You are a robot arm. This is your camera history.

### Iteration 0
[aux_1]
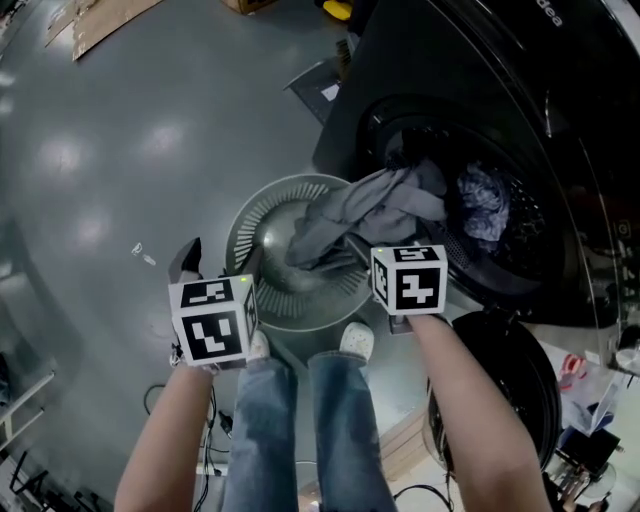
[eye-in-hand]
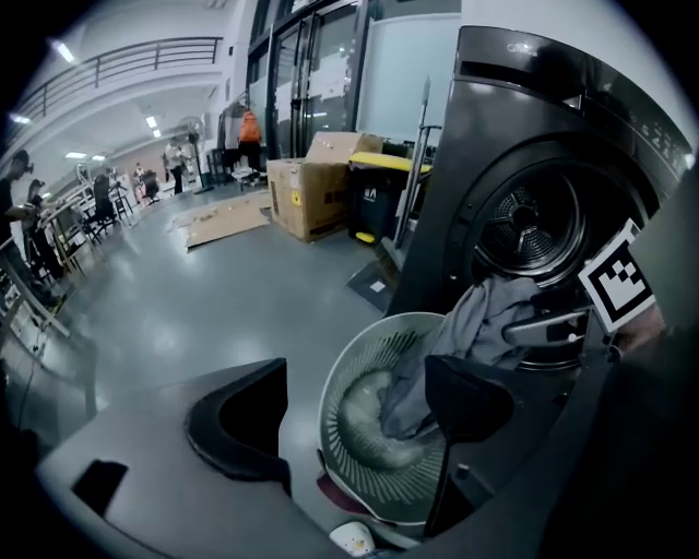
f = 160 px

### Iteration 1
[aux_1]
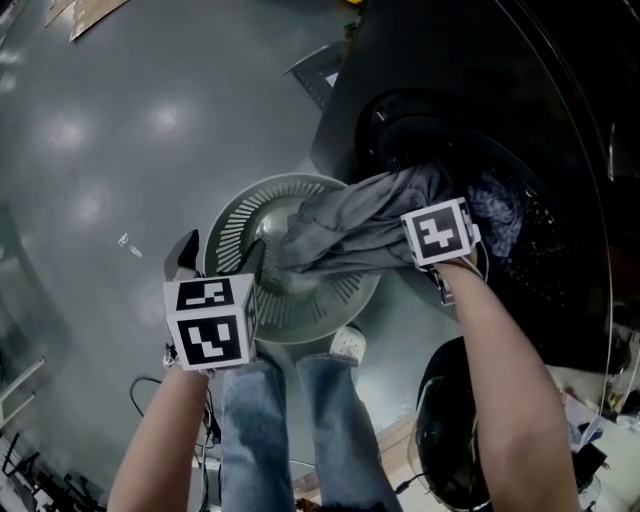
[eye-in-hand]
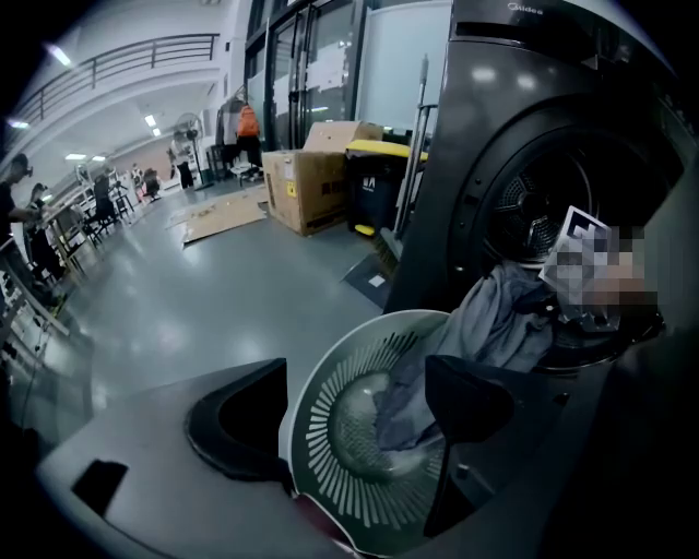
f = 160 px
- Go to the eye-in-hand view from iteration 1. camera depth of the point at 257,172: 206 cm.
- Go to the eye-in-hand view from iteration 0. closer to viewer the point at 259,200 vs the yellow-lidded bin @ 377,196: The yellow-lidded bin @ 377,196.
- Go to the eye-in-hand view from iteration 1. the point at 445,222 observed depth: 24 cm.
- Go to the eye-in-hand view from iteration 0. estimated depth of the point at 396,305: 46 cm.
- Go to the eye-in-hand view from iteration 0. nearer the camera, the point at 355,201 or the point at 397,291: The point at 397,291.
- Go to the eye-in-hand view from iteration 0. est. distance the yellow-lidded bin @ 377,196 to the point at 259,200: 148 cm.
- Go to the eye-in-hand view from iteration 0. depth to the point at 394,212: 87 cm.
